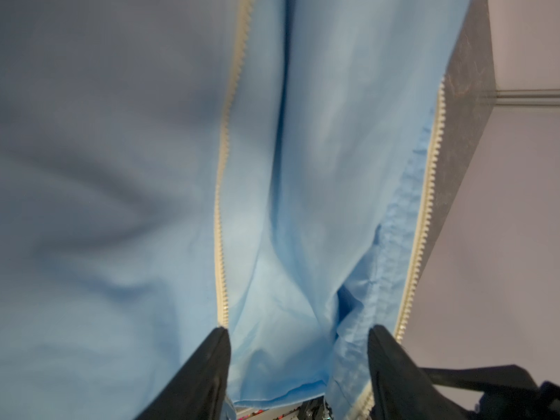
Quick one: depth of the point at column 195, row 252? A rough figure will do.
13 centimetres
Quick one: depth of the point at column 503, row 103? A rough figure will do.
61 centimetres
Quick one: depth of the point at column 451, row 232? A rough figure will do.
62 centimetres
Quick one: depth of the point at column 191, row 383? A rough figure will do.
7 centimetres
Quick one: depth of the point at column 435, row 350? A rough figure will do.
59 centimetres
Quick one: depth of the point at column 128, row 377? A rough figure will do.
14 centimetres
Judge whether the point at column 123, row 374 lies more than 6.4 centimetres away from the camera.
Yes
